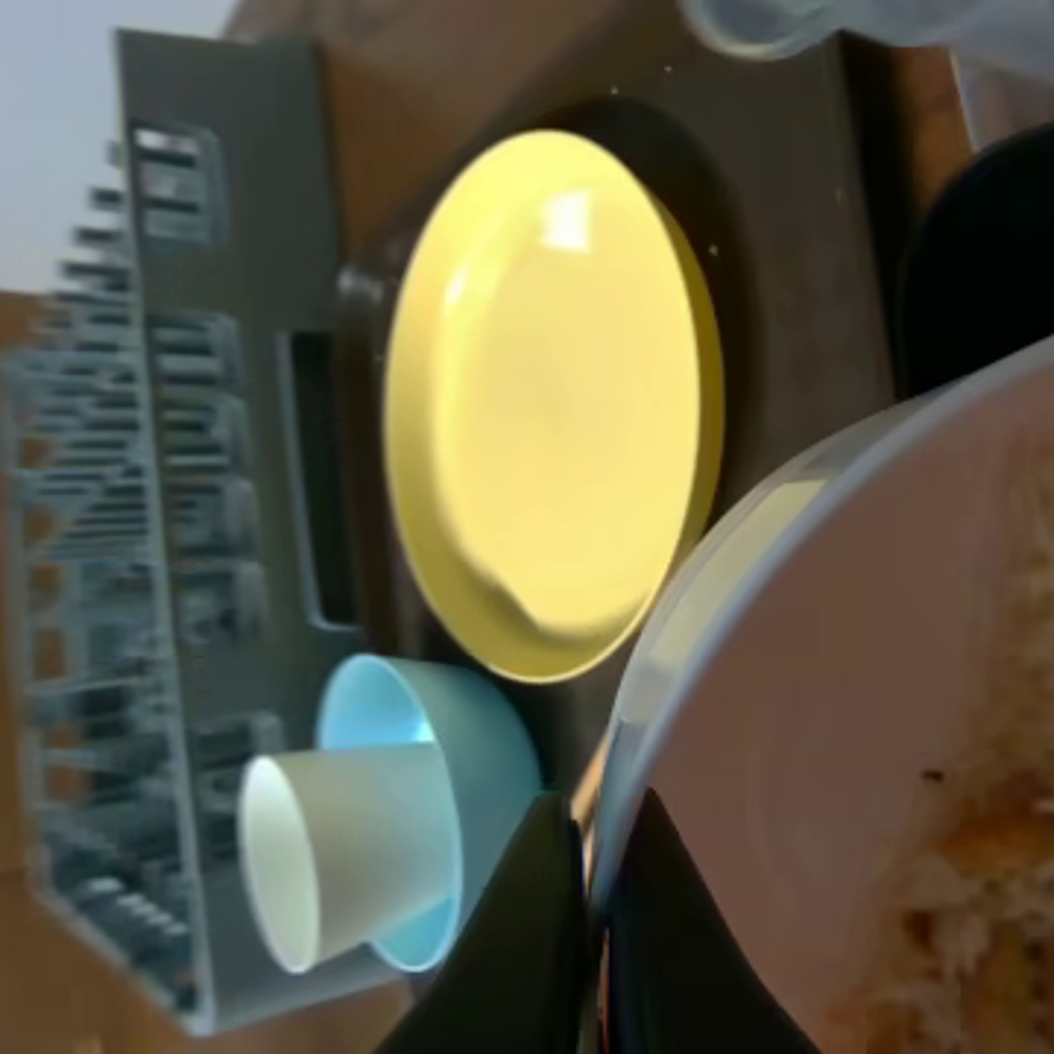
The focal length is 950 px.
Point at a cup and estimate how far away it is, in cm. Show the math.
Location: (346, 809)
Edges: (337, 751), (364, 940)
Span in pixels = sqrt((364 - 337)^2 + (940 - 751)^2) = 191 px
Real span: about 6.5 cm
Depth = focal length * real span / span in pixels = 950 * 6.5 / 191 = 32.3 cm
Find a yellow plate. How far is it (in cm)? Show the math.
Location: (557, 361)
Edges: (553, 133), (553, 680)
Span in pixels = 680 - 133 = 547 px
Real span: about 17.9 cm
Depth = focal length * real span / span in pixels = 950 * 17.9 / 547 = 31.1 cm
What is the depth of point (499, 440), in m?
0.36
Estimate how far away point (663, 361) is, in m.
0.29
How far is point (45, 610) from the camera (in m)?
0.79
